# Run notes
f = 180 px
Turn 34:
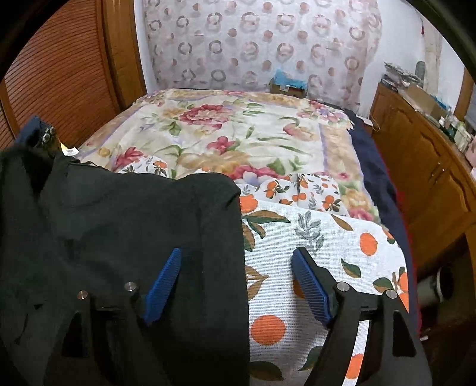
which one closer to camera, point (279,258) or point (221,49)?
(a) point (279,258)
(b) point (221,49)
a

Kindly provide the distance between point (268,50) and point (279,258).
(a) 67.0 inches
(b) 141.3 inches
a

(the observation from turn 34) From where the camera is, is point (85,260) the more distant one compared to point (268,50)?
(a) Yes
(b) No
b

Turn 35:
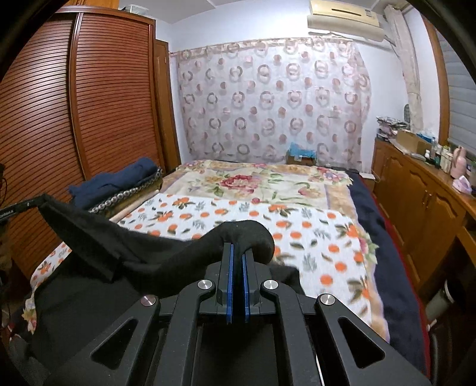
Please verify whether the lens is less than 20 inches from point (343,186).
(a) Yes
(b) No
b

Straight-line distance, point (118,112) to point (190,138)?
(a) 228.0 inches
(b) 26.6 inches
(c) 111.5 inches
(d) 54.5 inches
d

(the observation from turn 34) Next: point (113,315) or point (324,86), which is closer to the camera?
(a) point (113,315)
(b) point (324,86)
a

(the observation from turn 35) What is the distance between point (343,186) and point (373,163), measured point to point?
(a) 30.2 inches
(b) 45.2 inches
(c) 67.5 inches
b

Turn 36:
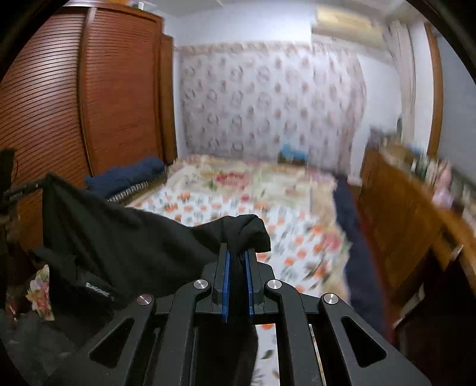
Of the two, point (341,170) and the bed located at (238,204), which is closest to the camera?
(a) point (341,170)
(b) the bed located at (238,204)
b

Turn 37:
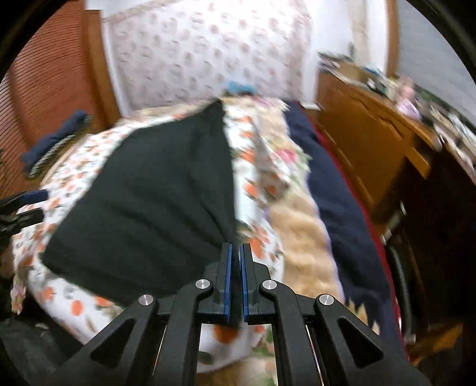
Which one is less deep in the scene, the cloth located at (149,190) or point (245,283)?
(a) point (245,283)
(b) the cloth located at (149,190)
a

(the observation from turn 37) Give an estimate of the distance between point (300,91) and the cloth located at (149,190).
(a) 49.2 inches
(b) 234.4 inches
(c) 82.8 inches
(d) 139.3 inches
c

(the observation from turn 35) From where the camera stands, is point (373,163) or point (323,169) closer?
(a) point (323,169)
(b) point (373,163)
a

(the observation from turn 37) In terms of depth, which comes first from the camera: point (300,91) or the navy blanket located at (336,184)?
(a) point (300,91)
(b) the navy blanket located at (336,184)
b

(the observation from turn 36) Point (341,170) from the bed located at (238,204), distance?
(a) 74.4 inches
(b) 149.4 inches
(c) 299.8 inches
a

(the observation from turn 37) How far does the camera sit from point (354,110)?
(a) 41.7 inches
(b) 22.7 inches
a

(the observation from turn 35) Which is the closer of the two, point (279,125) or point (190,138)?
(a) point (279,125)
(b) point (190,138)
a

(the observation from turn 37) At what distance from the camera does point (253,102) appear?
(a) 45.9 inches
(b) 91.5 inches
a

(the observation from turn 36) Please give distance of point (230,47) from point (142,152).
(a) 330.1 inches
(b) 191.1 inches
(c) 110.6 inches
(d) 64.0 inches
d

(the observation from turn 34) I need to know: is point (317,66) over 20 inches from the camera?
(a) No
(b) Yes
b

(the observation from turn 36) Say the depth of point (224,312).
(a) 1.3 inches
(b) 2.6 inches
b

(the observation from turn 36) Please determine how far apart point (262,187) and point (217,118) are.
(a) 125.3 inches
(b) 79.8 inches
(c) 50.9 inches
c

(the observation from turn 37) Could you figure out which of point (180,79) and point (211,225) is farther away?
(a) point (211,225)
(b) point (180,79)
b

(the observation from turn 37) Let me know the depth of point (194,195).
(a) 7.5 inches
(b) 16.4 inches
a

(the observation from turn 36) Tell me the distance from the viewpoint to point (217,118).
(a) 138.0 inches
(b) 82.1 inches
b

